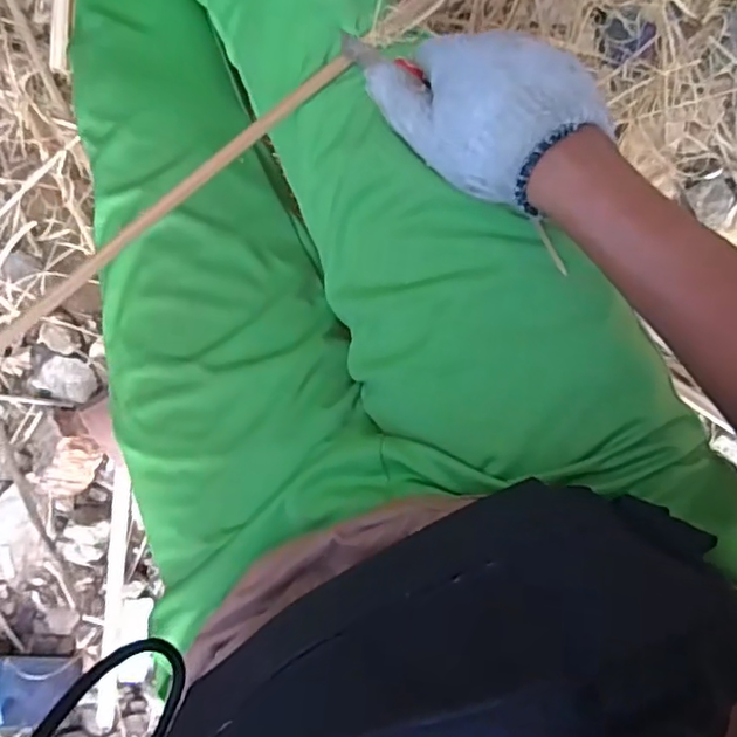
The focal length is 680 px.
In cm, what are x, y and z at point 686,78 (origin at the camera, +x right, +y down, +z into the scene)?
(31.8, -28.8, 64.4)

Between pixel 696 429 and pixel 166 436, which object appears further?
pixel 166 436

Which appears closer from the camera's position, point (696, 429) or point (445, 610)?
point (445, 610)

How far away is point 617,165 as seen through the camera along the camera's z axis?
0.343 metres

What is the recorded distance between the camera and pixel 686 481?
38.7 cm

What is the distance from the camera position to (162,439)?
48.3cm

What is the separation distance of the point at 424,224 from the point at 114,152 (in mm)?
249

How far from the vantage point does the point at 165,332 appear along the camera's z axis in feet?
1.608

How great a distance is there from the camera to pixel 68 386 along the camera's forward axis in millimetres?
799

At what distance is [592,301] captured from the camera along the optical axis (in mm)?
401

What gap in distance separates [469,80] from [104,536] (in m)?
0.671

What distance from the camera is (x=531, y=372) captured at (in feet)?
1.286

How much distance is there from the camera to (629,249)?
0.334 metres

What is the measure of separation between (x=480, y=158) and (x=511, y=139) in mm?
22

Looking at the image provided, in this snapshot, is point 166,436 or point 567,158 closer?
point 567,158

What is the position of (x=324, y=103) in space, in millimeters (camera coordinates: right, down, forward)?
(-25, -165, 422)

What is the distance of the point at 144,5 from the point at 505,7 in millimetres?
322

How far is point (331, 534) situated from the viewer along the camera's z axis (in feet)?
1.244

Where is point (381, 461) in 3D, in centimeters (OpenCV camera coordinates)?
(1.1, 5.8, 42.7)

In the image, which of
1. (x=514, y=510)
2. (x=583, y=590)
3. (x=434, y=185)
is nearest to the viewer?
(x=583, y=590)

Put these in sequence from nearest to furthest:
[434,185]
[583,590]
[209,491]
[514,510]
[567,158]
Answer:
[583,590] → [514,510] → [567,158] → [434,185] → [209,491]

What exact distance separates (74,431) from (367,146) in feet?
1.727

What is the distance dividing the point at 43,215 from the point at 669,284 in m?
0.703
